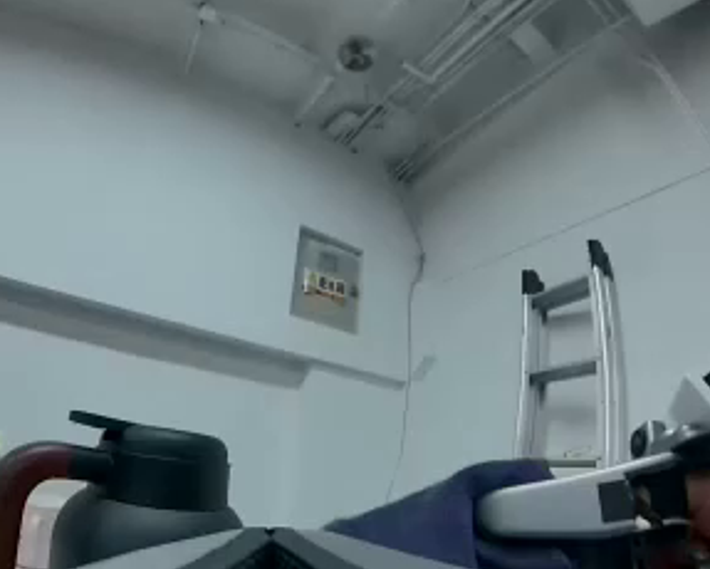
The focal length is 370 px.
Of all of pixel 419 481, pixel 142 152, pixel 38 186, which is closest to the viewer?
pixel 38 186

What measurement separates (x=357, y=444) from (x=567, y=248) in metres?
1.635

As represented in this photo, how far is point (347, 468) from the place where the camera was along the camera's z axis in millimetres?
2076

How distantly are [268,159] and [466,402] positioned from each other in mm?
1929

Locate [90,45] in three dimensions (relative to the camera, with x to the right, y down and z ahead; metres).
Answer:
(-1.519, -1.572, 1.795)

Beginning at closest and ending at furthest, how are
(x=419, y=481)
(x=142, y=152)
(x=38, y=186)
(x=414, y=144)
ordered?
(x=38, y=186), (x=142, y=152), (x=419, y=481), (x=414, y=144)

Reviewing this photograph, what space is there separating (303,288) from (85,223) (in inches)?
49.16

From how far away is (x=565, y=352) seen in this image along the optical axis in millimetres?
1777

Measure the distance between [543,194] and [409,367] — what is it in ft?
4.583

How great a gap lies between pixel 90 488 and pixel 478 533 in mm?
240

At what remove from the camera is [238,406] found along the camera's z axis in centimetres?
181.6

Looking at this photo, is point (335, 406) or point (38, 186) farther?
point (335, 406)

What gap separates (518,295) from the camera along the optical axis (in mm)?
2151

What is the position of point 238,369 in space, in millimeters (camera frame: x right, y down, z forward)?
(-614, 452, 1884)

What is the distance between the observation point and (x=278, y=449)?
6.187ft

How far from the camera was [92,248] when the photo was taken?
148.4 centimetres

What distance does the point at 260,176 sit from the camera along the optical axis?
7.466ft

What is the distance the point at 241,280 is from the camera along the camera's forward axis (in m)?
1.956

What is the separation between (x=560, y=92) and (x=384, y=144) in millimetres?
1342

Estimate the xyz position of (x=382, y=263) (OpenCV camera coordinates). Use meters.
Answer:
(0.198, -0.153, 2.759)

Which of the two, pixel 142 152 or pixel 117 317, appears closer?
pixel 117 317

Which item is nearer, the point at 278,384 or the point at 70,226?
the point at 70,226

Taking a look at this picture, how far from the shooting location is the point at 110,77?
1.813 m
